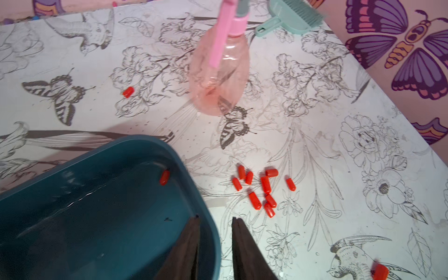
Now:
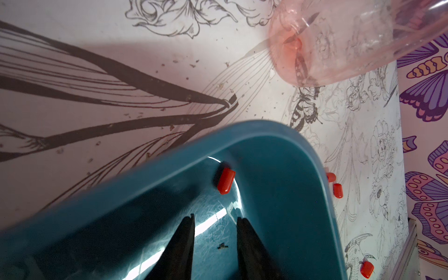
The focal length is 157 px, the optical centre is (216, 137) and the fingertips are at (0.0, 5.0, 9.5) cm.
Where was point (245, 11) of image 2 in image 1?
[175, 91]
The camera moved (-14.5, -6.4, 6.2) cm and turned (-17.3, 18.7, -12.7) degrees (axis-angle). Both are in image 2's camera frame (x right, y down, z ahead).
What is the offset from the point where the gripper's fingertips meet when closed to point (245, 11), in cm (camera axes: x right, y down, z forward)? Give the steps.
Same point in image 1: (175, 91)
Lens distortion: small
With the camera's turn undone = (175, 91) rotated by (17.3, -18.7, 12.7) degrees = (121, 1)
Shift in x = 121 - 245 = -124 px
Pixels from centre = 121 - 216 = -95 px
Depth = (focal length * move right - pixels from centre * move ahead) / shift = (157 * (-14.5) - (-95) * 6.2) / (-124) = (-2276.5 - (-589)) / (-124) = -1687.5 / (-124) = 13.6 cm
Right of the camera: about 2.6 cm
Down from the camera: about -10.2 cm
From the fingertips = (right, down, depth) - fingertips = (2.6, -10.2, 13.6) - (0.0, 5.0, 9.5) = (2.6, -15.2, 4.1) cm
Would closing now pinch that exact spot? no
